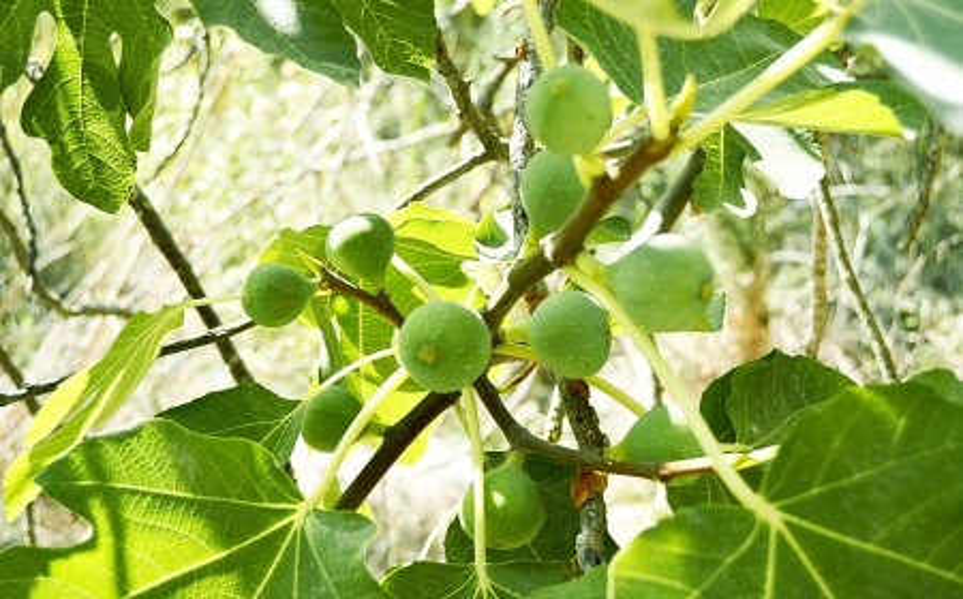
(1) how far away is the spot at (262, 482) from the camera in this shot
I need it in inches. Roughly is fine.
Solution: 26 in
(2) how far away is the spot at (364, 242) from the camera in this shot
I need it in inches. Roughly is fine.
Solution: 27 in
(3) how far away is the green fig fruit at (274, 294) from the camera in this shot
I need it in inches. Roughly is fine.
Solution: 28 in
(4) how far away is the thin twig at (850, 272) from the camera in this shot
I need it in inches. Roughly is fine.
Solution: 42 in
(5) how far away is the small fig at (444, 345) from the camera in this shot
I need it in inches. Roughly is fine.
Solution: 24 in
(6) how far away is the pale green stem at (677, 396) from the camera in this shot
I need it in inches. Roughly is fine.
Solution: 22 in
